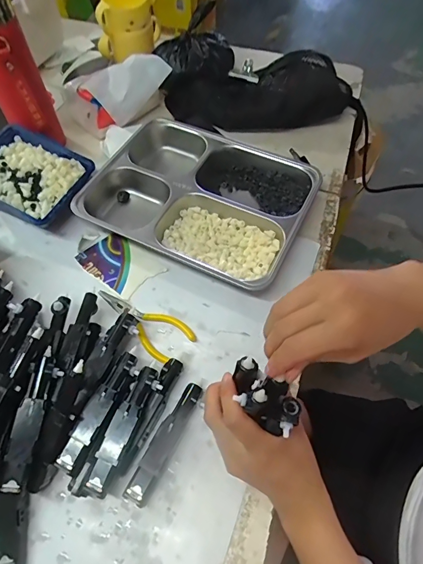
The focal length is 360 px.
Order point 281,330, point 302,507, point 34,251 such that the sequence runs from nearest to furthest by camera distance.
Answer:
point 281,330, point 302,507, point 34,251

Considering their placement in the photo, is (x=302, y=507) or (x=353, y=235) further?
(x=353, y=235)

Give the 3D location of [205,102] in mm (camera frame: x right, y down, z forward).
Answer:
(-9, -281, 573)

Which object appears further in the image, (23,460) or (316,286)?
(23,460)

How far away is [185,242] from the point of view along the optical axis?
0.470m

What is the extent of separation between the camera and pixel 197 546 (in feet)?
1.083

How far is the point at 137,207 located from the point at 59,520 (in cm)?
37.8

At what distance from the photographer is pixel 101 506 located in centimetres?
34.6

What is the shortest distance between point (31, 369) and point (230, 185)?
0.348 meters

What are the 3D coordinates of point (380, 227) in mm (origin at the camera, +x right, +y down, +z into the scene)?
(619, -201, 1337)

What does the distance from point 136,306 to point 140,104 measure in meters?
0.340

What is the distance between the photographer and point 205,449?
365 millimetres

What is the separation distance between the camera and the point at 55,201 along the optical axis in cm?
46.5

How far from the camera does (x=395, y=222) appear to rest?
4.477 ft

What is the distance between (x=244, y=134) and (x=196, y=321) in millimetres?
323

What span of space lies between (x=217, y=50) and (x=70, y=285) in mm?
450

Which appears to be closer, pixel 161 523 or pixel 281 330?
pixel 281 330

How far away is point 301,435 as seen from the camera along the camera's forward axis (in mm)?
329

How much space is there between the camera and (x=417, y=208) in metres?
1.494

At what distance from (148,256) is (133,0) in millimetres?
413

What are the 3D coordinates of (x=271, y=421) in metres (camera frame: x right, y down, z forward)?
(0.051, 0.118, 0.309)

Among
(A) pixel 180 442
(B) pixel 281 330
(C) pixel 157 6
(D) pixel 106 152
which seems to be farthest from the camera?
(C) pixel 157 6

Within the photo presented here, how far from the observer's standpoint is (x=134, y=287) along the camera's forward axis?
44.9 cm
